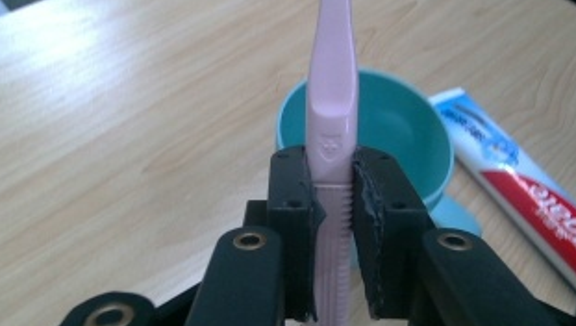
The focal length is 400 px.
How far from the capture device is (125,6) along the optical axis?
38.3 centimetres

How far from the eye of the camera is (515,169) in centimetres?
28.1

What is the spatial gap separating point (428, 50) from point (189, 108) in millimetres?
230

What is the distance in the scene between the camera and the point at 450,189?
0.299m

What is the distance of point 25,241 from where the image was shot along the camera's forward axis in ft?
0.831

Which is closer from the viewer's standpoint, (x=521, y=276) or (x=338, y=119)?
(x=338, y=119)

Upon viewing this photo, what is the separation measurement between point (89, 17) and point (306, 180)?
358 millimetres

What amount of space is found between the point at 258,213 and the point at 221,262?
2.5 cm

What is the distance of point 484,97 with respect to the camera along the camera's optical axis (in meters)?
0.357

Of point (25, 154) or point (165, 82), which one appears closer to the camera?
point (25, 154)

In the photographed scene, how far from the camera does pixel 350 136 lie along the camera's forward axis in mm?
98

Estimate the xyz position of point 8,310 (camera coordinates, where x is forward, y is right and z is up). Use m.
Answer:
(0.230, -0.160, -0.084)

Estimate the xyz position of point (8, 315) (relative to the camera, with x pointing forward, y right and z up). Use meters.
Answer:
(0.228, -0.159, -0.087)

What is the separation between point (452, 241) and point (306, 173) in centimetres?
3.6

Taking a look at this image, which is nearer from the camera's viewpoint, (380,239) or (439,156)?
(380,239)

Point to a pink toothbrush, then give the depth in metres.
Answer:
(332,84), 0.095 metres

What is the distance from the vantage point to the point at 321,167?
0.325 ft

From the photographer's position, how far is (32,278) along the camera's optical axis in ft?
0.789
